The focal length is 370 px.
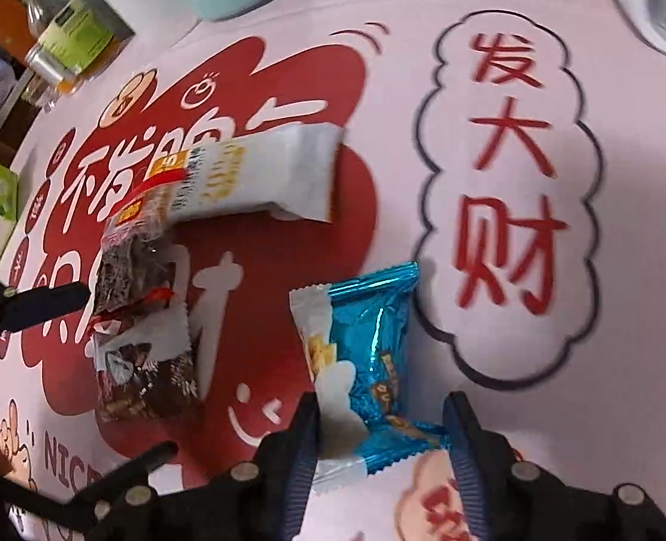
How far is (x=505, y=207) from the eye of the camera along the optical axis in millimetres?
133

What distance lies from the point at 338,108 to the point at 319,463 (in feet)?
0.54

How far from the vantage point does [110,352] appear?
16.2 centimetres

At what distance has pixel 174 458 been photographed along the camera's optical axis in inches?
5.90

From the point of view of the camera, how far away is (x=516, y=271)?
4.89 inches

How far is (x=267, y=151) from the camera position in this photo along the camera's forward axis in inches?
6.36

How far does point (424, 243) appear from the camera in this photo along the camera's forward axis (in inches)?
5.53

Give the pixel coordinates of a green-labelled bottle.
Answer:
(70, 34)

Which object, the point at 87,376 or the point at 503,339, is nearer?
the point at 503,339

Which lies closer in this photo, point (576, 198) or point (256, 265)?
point (576, 198)

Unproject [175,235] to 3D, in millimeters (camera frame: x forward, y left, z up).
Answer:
(191, 88, 21)

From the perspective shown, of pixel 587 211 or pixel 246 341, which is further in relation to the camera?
pixel 246 341

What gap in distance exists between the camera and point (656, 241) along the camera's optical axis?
4.17 inches

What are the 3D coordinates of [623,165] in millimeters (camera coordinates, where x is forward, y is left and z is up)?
(120, -125, 51)

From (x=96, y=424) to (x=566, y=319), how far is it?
0.826ft

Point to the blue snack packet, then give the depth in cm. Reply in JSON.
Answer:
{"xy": [375, 355], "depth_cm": 10.6}

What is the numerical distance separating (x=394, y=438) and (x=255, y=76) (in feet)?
0.74

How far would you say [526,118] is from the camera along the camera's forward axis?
0.14 m

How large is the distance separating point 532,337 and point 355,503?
9.1 centimetres
